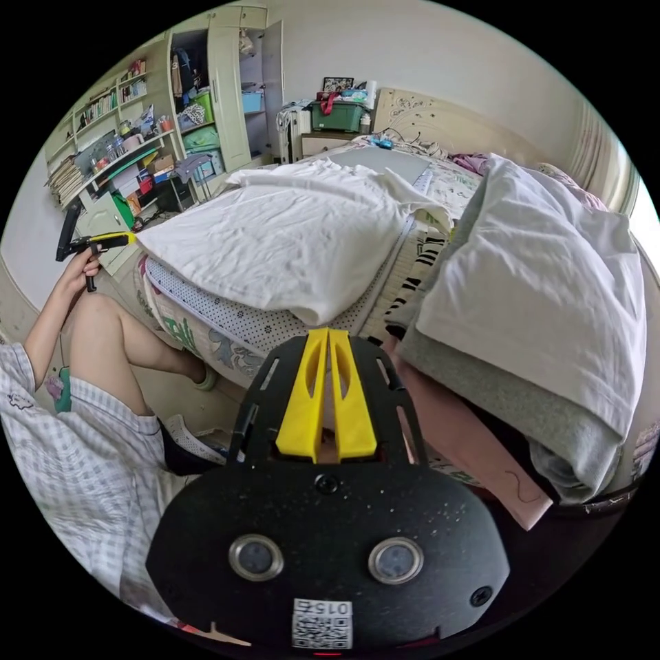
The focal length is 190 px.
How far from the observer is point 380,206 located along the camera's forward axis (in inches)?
20.46

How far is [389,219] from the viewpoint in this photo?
49.7 centimetres

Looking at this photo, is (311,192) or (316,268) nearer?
(316,268)

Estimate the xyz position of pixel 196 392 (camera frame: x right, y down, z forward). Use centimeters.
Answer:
(-78.3, 36.1, 94.6)

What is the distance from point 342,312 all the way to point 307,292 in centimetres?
7.9

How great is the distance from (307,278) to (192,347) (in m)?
0.410

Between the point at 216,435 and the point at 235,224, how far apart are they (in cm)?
98.7

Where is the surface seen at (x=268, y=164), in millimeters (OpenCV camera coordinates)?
(-1190, -3183, 2834)

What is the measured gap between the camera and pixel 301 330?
1.120 ft

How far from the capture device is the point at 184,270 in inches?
16.23

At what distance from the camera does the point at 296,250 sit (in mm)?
422

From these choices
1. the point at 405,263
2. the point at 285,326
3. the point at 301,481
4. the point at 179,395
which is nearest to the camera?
the point at 301,481

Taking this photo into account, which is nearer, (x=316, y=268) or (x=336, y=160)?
(x=316, y=268)

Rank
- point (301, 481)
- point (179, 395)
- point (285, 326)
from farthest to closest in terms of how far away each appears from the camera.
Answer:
point (179, 395) > point (285, 326) > point (301, 481)

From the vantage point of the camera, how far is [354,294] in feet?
1.254

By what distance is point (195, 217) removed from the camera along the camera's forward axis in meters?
0.516

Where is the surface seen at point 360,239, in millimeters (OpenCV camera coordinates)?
(73, -218, 440)

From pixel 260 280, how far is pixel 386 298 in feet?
0.889

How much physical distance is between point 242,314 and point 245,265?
0.119 meters

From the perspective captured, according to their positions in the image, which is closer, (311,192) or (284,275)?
(284,275)

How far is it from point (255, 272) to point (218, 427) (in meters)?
0.893

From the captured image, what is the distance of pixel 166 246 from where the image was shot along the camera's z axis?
446 millimetres

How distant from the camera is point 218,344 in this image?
0.412 m
